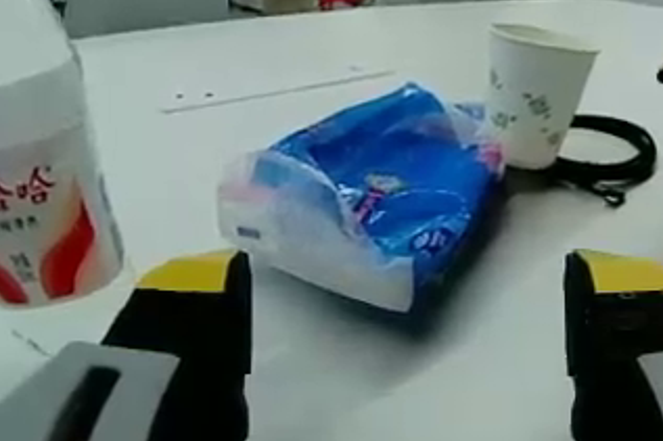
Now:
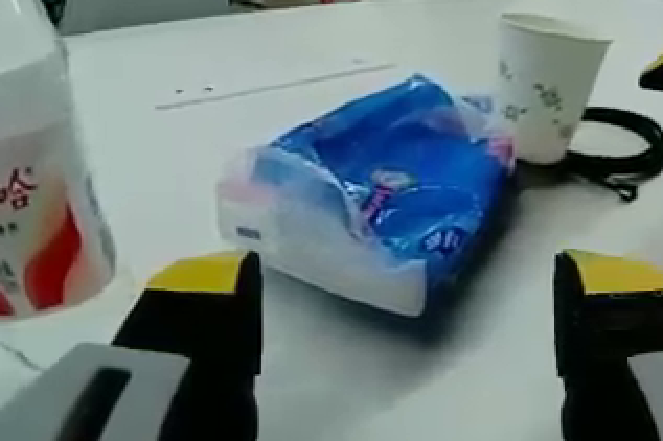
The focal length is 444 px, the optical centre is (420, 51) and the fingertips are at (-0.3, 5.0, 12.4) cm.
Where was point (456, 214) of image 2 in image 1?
[445, 215]
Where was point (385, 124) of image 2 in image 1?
[379, 130]
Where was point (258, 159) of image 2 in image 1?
[257, 162]
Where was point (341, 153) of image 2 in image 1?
[336, 158]
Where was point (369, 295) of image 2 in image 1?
[361, 292]
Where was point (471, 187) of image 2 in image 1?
[460, 190]
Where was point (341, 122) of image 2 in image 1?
[337, 128]
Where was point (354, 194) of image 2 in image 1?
[347, 196]
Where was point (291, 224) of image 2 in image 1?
[290, 224]
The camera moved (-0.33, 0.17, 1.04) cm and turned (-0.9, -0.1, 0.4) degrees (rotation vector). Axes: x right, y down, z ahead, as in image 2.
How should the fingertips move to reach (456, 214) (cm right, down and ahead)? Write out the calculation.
Match in image 1: (445, 215)
Lens distortion: small
Without the rotation = (445, 215) rotated by (0.9, 0.1, -0.4) degrees = (447, 207)
Shift in x = 447 - 456 = -9 px, too small to triangulate
Depth by eye ≈ 17.0 cm
Right of the camera ≈ 1.5 cm
Down from the camera ≈ 6.6 cm
Offset = (right, down, depth) - fingertips = (1.5, 6.6, 17.0) - (-0.3, 5.0, 12.4) = (1.8, 1.6, 4.6) cm
Between the fingers? no
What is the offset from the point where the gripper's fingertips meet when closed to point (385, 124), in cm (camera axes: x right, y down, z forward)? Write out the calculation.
Match in image 1: (379, 130)
Lens distortion: small
Without the rotation = (379, 130) rotated by (0.9, 0.1, -0.4) degrees = (380, 123)
Shift in x = 380 - 385 = -5 px, too small to triangulate
Depth by eye ≈ 21.2 cm
Right of the camera = (x - centre x) · depth / focal length = (385 - 420) · 21.2 / 444 = -1.7 cm
Down from the camera = (y - centre y) · depth / focal length = (124 - 51) · 21.2 / 444 = 3.5 cm
Offset = (right, down, depth) - fingertips = (-1.7, 3.5, 21.2) - (-0.3, 5.0, 12.4) = (-1.4, -1.5, 8.8) cm
Between the fingers? no
